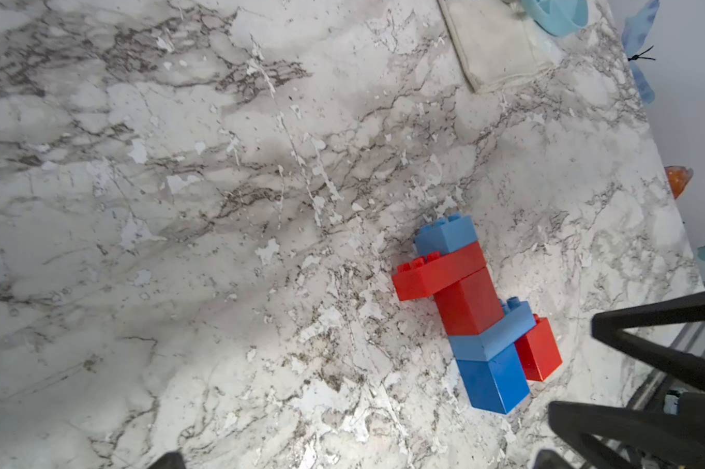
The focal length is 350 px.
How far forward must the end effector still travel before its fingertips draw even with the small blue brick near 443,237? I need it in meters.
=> 0.163 m
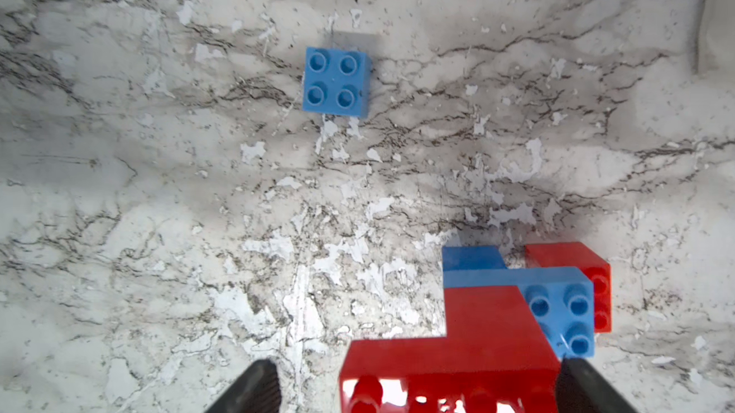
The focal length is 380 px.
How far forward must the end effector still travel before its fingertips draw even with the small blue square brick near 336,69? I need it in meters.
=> 0.137 m
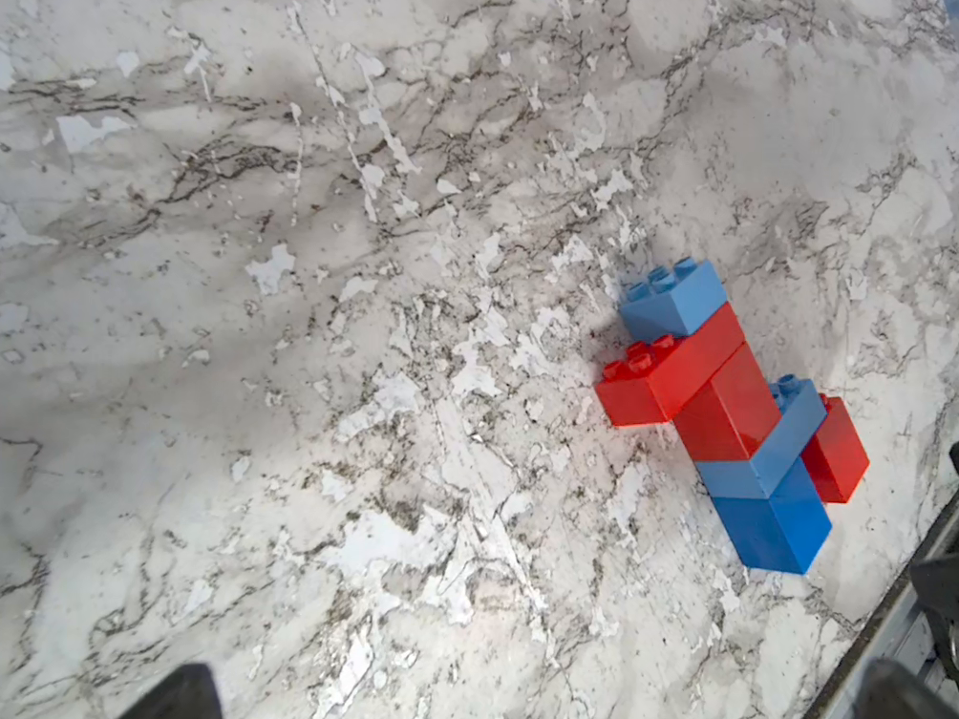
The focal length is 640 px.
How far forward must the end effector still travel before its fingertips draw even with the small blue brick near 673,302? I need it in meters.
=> 0.176 m
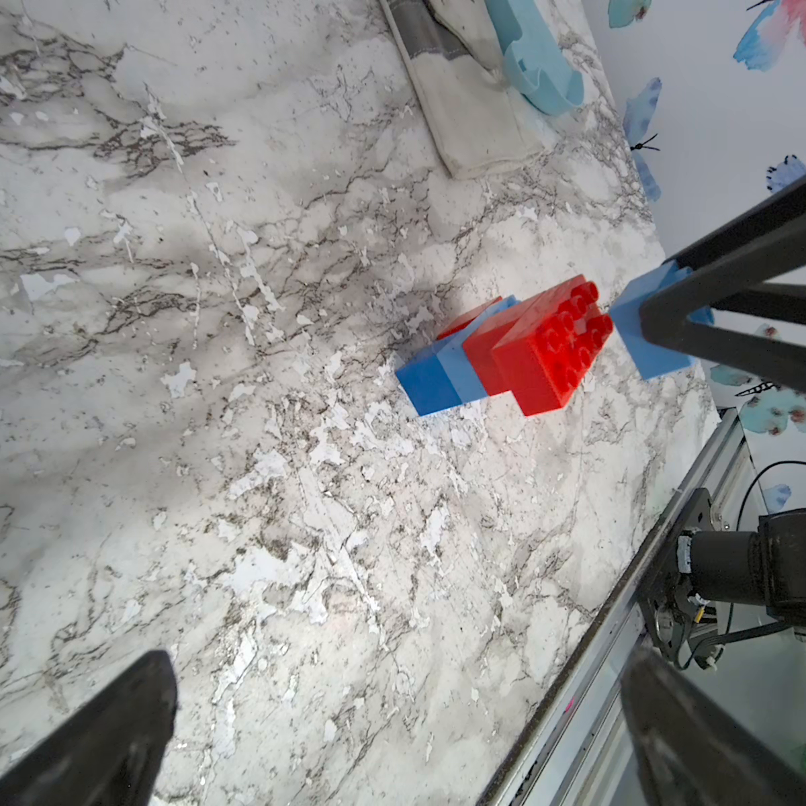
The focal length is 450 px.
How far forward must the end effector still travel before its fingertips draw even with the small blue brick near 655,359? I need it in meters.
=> 0.094 m
